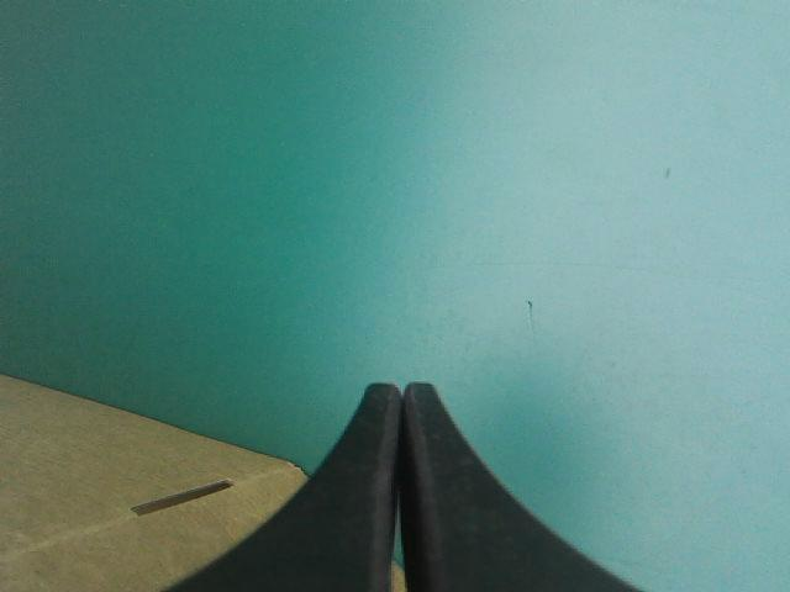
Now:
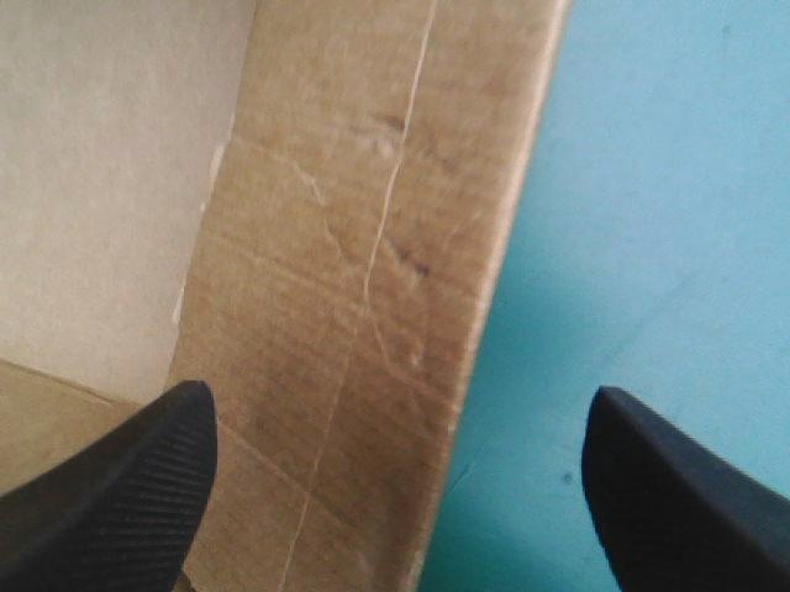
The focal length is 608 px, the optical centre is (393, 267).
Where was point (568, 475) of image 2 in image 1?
out of view
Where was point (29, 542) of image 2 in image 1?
on the gripper
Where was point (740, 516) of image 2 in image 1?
on the gripper
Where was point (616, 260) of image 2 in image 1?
hidden
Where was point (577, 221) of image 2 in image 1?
hidden
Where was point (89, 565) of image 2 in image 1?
on the gripper
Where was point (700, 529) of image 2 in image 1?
on the gripper
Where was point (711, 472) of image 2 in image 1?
on the gripper
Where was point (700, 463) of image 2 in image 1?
on the gripper
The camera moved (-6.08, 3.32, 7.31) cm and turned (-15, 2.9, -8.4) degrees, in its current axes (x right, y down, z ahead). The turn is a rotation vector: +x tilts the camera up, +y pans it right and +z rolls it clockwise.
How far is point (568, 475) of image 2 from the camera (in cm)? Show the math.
In image 1: out of view, so can't triangulate
Depth by eye: about 22.7 cm
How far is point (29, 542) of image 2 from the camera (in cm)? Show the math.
In image 1: it moves with the camera, so can't triangulate
Depth by eye: about 6.6 cm
